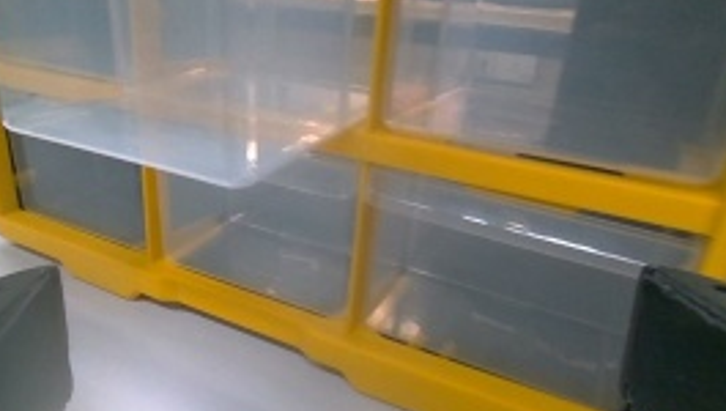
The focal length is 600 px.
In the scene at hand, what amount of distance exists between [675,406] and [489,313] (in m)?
0.16

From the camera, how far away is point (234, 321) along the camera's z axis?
0.980 feet

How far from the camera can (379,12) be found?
22.4 centimetres

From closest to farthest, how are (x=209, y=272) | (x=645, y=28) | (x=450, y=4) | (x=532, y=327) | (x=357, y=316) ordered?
(x=645, y=28)
(x=450, y=4)
(x=532, y=327)
(x=357, y=316)
(x=209, y=272)

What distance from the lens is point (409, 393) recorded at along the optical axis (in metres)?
0.26

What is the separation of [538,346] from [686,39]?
0.12 m

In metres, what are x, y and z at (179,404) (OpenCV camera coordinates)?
(-0.082, 0.088, 0.252)

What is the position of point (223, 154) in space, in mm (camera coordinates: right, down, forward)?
(-42, -15, 178)

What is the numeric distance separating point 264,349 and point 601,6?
20.5 cm

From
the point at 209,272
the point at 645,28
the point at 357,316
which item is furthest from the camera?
the point at 209,272

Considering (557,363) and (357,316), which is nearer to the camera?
(557,363)

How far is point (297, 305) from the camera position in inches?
11.38

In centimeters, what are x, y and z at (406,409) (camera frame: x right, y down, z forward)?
(1.9, 9.1, 26.2)

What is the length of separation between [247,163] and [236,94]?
2.0 cm

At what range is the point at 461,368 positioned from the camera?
10.14 inches

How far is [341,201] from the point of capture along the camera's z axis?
10.18 inches

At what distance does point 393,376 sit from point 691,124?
0.15 metres

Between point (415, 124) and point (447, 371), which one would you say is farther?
point (447, 371)

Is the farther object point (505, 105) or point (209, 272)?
point (209, 272)

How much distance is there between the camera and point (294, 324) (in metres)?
0.28

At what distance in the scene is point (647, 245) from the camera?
0.682 feet

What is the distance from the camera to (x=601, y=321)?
0.23m
